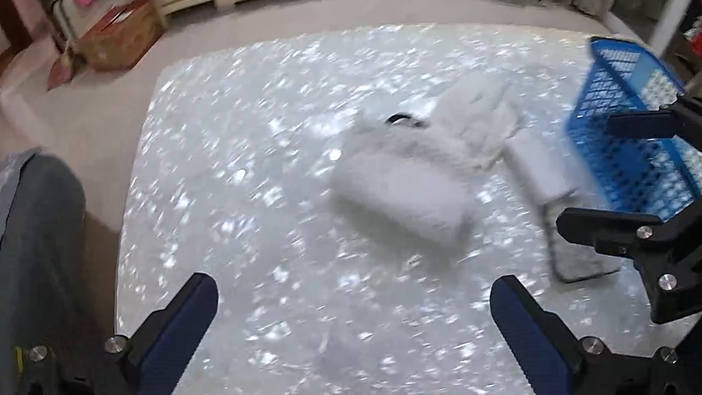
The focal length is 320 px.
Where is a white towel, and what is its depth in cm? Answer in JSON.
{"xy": [412, 176], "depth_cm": 27.4}
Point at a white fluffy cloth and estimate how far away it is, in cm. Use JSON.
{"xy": [473, 111], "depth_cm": 33.7}
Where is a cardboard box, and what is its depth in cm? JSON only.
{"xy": [128, 30], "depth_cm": 102.2}
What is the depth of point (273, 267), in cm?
26.5
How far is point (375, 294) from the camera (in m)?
0.253
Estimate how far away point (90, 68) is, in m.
1.163
